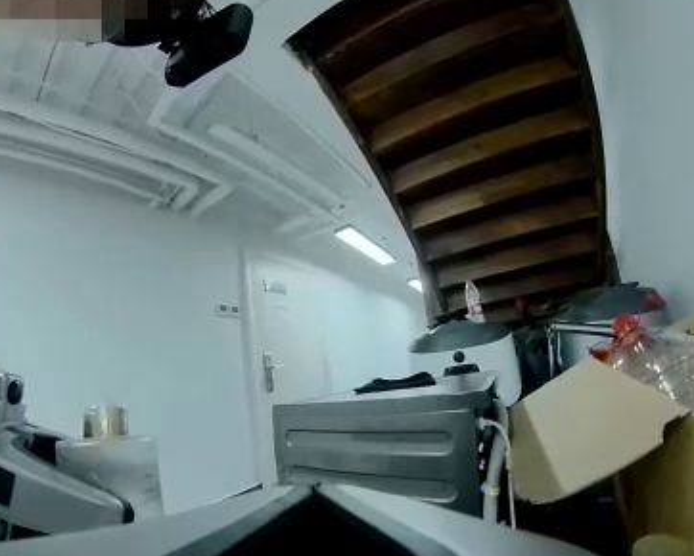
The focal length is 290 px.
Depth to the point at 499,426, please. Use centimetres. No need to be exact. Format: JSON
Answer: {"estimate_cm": 47}
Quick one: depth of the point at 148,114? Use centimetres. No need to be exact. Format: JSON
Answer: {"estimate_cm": 152}
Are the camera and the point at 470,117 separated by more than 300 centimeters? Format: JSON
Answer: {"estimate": false}
